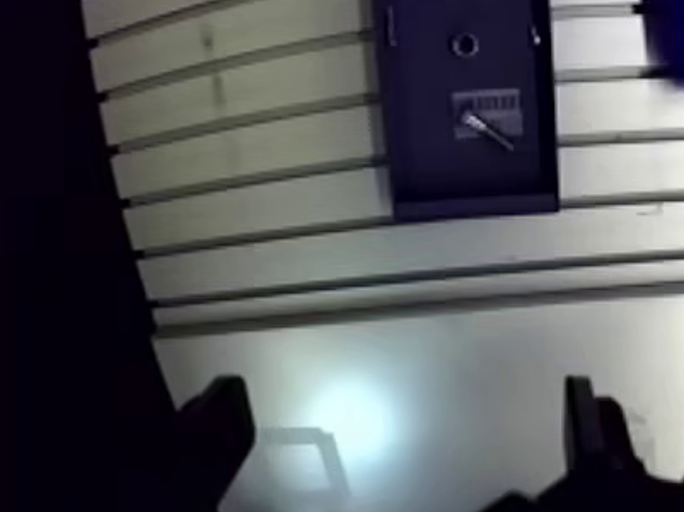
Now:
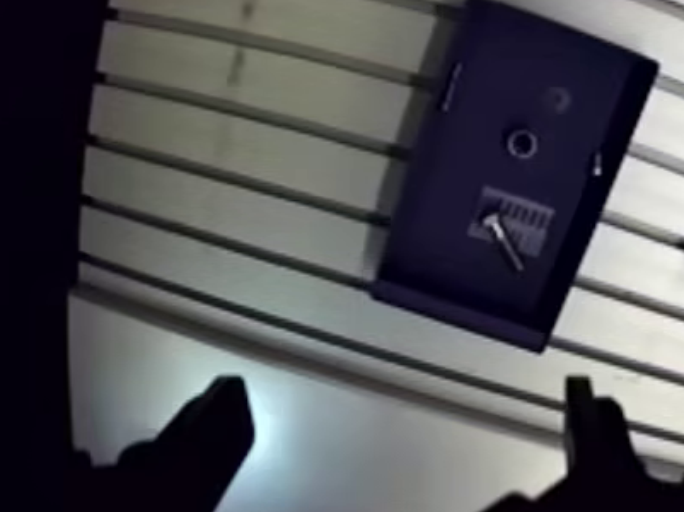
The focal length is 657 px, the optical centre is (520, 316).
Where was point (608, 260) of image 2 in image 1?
[584, 113]
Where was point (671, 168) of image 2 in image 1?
[602, 14]
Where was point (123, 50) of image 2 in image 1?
[123, 120]
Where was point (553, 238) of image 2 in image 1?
[528, 112]
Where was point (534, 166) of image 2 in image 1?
[484, 58]
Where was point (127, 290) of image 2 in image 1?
[199, 315]
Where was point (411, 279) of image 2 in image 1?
[425, 194]
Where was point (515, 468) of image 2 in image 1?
[587, 332]
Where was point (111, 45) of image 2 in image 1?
[112, 121]
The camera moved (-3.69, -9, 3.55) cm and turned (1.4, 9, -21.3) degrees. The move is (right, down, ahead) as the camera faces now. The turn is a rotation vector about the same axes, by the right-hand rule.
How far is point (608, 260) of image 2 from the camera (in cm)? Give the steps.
In image 1: (584, 113)
Lens distortion: too large to triangulate
Depth by eye ≈ 45.2 cm
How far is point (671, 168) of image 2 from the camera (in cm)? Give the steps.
In image 1: (602, 14)
Lens distortion: too large to triangulate
Depth by eye ≈ 43.5 cm
